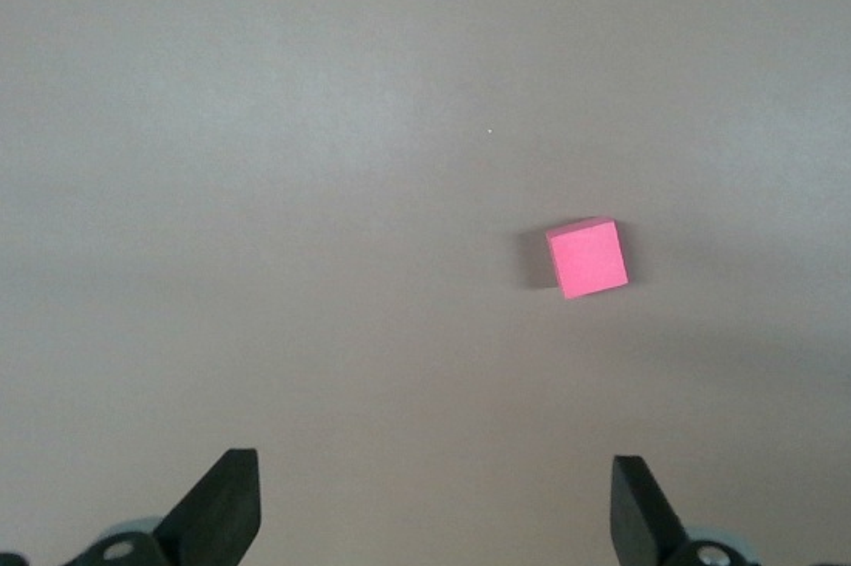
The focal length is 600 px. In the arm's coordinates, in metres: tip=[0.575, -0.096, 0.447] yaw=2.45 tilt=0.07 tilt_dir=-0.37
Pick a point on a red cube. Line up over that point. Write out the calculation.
Red cube: pixel (587, 257)
Spot straight below the gripper: (491, 274)
Error right in the image: about 0.089 m
Error up in the image: about 0.023 m
Image right, in the arm's axes = (cos(yaw), sin(yaw)) = (cos(2.45), sin(2.45)) = (-0.770, 0.638)
Image up, in the arm's axes = (-sin(yaw), cos(yaw)) = (-0.638, -0.770)
Move = error right * image right + error up * image up = 0.089 * (-0.770, 0.638) + 0.023 * (-0.638, -0.770) = (-0.083, 0.039) m
New position = tip + move = (0.575, -0.096) + (-0.083, 0.039) = (0.492, -0.057) m
Length of the move = sqrt((-0.083)^2 + 0.039^2) = 0.092 m
Lined up before moving (within 0.02 m)? 0.092 >= 0.02, so no
